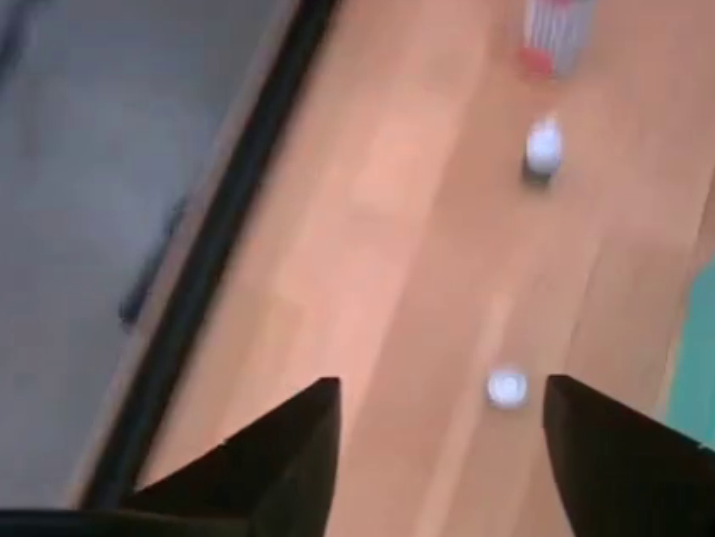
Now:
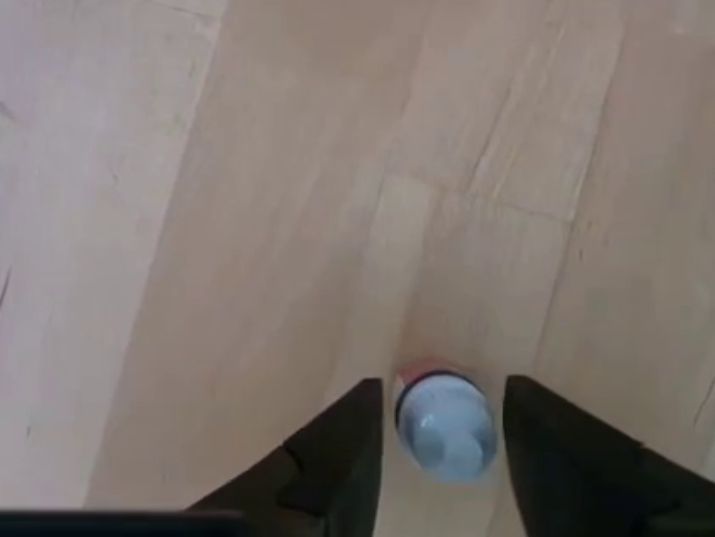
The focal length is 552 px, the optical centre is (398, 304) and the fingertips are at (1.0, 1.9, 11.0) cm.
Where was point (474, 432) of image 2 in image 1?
[523, 393]
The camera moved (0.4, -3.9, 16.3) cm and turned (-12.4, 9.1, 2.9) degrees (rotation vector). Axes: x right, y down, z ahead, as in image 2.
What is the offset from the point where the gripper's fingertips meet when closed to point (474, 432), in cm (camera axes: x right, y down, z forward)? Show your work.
Same point in image 1: (523, 393)
Lens distortion: small
With the camera's turn undone = (523, 393) rotated by (12.4, -9.1, -2.9) degrees = (433, 268)
Disparity in y = 268 - 432 = -164 px
Pixels from centre = 268 - 304 = -36 px
Depth = (focal length × move down - pixels from centre × move ahead) / disparity = (552 × (-3.9) - (-36) × 16.3) / (-164) = (-2152.8 - (-586.8)) / (-164) = -1566 / (-164) = 9.5 cm
Right of the camera = (x - centre x) × depth / focal length = (474 - 398) × 9.5 / 552 = 1.3 cm
Down from the camera = (y - centre y) × depth / focal length = (432 - 304) × 9.5 / 552 = 2.2 cm
From the fingertips = (right, down, depth) - fingertips = (1.3, 2.2, 9.5) - (1.0, 1.9, 11.0) = (0.3, 0.3, -1.5) cm
Would closing now pinch that exact spot? yes
